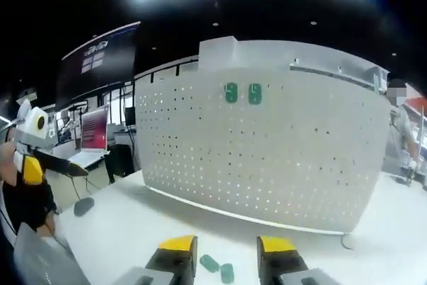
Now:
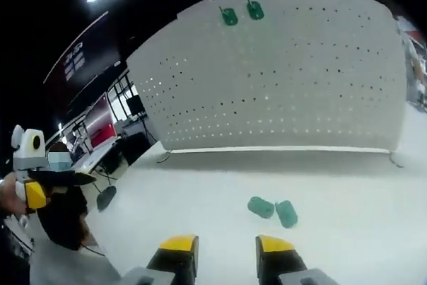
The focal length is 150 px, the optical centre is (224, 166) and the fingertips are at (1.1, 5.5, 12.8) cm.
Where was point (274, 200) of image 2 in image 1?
[220, 262]
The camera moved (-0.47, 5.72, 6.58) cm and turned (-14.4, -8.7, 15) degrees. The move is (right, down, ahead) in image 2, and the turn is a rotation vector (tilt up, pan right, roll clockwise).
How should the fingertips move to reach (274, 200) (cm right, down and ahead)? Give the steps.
In image 1: (220, 262)
Lens distortion: noticeable, but triangulation still works here
Corrected for the turn = (220, 262) rotated by (14.4, 8.7, -15) degrees = (260, 212)
Shift in x = 260 − 274 = -14 px
Pixels from centre = 260 − 224 = 36 px
Depth = (focal length × move right − pixels from centre × move ahead) ÷ shift = (150 × (-0.47) − 36 × 6.58) ÷ (-14) = (-70.5 − 236.88) ÷ (-14) = -307.38 ÷ (-14) = 22.0 cm
Right of the camera ≈ 7.7 cm
Down from the camera ≈ 5.3 cm
Offset = (right, down, depth) − fingertips = (7.7, 5.3, 22.0) − (1.1, 5.5, 12.8) = (6.6, -0.2, 9.2) cm
If I closed now, would that point be between the fingertips? no
